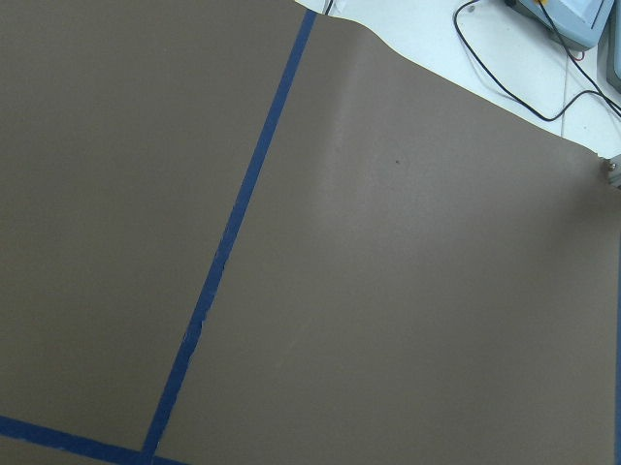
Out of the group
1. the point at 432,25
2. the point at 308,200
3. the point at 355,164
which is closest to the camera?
the point at 308,200

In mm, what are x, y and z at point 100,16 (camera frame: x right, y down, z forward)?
(-167, -173, 356)

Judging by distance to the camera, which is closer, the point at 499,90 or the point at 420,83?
the point at 420,83

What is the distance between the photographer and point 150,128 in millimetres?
346

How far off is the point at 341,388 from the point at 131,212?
0.661ft

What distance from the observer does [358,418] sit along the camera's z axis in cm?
33.8

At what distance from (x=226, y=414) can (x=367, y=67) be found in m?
0.329

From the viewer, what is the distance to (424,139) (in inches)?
17.06

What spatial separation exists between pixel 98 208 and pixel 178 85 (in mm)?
119

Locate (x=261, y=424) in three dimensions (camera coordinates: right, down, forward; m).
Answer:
(-0.034, 0.132, 0.314)

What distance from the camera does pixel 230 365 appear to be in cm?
31.8

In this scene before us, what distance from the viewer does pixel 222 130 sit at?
14.37 inches

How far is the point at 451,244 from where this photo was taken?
41.1 centimetres

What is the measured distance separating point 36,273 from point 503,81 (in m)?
0.625

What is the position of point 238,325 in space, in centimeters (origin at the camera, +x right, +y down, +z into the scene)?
(-5.3, 6.5, 32.8)

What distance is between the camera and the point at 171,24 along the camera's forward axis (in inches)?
14.78

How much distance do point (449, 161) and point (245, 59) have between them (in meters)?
0.212

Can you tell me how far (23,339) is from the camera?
0.280 m

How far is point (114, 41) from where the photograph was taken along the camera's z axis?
1.163ft

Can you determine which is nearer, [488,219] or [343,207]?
[343,207]

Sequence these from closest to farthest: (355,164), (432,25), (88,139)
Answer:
1. (88,139)
2. (355,164)
3. (432,25)

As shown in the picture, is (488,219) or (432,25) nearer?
(488,219)

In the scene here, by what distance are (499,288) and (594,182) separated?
19.3 cm
